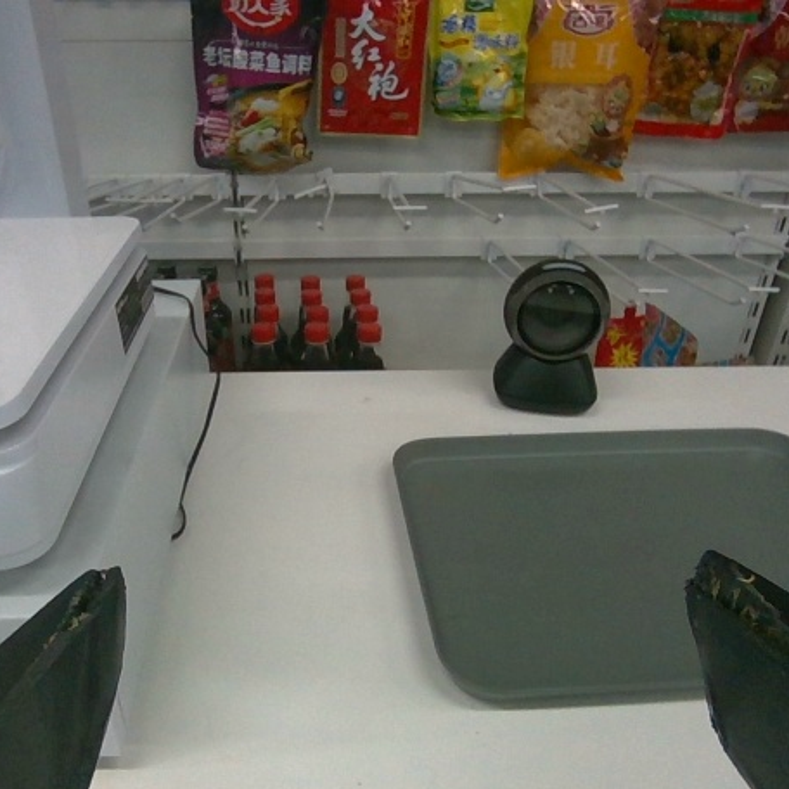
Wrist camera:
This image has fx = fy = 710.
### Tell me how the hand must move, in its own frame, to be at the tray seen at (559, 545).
right 14.4cm, down 24.6cm, forward 30.4cm

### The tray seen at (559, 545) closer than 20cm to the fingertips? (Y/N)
N

